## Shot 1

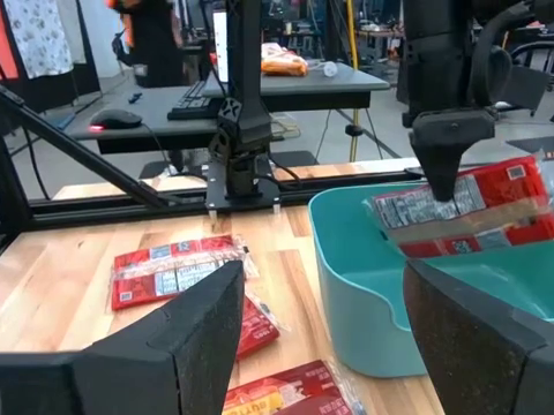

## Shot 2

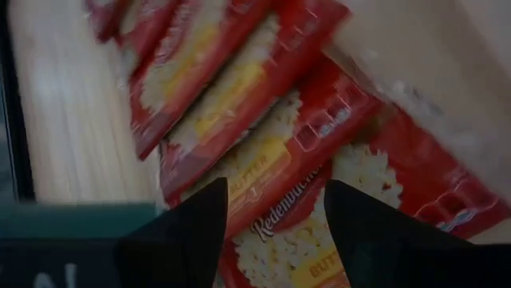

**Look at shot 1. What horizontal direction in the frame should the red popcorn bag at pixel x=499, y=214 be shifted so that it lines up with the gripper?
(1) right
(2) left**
2

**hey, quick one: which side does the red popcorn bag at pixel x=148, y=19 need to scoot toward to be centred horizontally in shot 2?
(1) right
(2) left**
1

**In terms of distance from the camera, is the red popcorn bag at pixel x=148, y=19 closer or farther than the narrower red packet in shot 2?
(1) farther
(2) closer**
1

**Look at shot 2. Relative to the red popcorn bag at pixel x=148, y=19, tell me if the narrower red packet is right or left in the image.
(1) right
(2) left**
1

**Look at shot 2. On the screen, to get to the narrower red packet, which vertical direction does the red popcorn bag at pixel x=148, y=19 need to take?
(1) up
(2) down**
2

